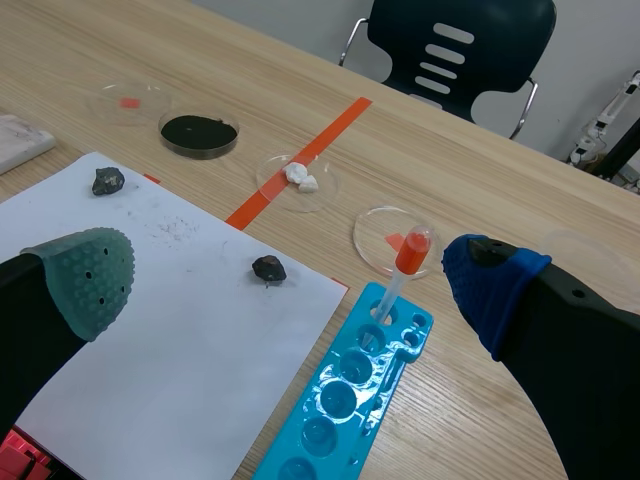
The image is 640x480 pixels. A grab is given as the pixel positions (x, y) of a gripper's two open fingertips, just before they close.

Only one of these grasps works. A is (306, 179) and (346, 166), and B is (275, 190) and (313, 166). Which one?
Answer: B

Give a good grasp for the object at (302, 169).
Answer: [[286, 189], [311, 173]]

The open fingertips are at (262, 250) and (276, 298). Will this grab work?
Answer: Yes

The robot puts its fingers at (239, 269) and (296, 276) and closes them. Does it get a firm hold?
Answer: Yes

